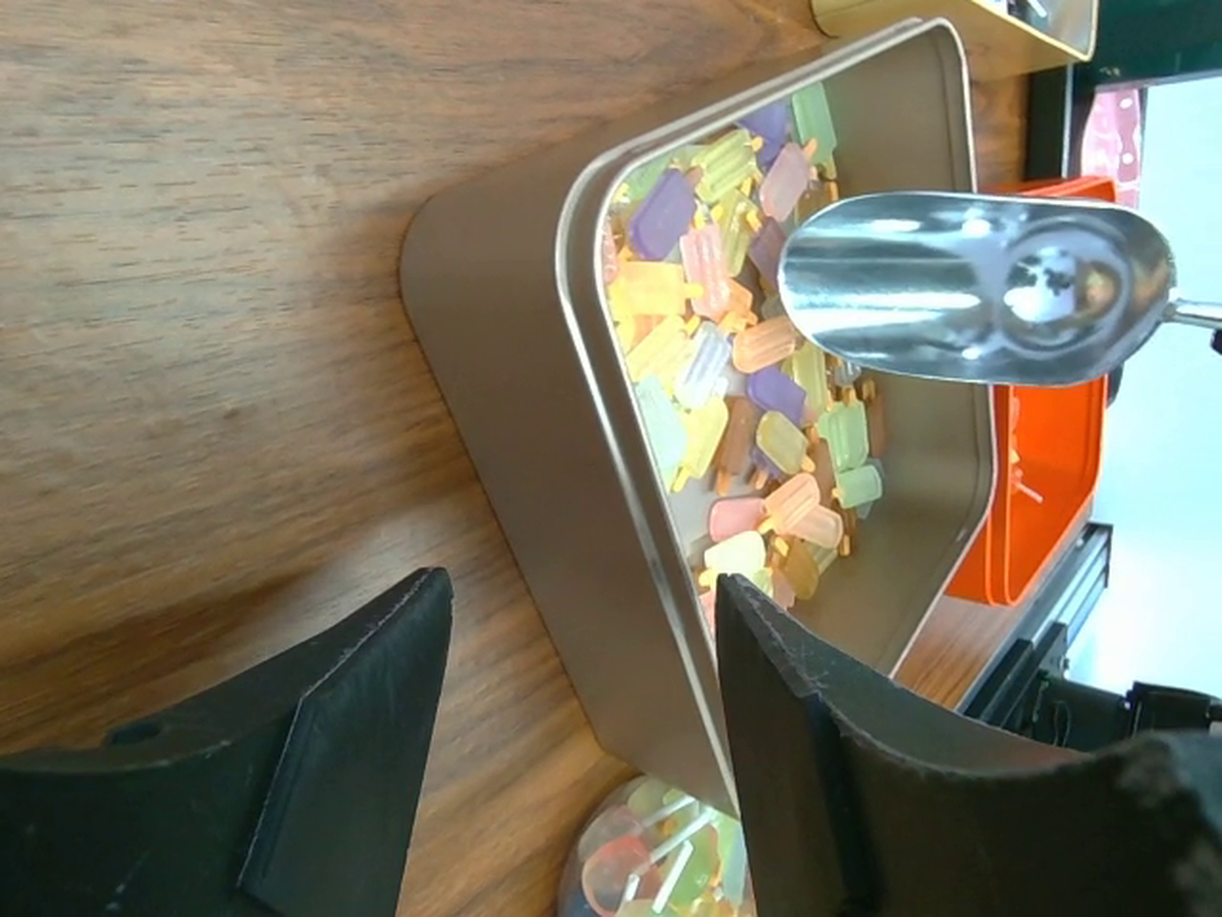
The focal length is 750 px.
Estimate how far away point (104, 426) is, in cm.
12.7
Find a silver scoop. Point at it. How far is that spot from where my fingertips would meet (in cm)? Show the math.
Where the fingertips would meet: at (582, 587), depth ≈ 14.8 cm
Silver scoop: at (974, 287), depth ≈ 22.5 cm
Ahead = object depth - fingertip depth = 22.5 - 14.8 = 7.7 cm
Right of the fingertips ≈ 11.5 cm
Down from the fingertips ≈ -7.8 cm
Straight-line distance = sqrt(ahead^2 + right^2 + down^2) = sqrt(7.7^2 + 11.5^2 + (-7.8)^2) = 15.9 cm
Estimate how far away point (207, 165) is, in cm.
13.4
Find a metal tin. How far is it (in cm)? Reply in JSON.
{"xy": [503, 297], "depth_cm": 14.1}
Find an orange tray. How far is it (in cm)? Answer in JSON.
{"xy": [1051, 428], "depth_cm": 46.6}
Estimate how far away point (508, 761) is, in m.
0.205
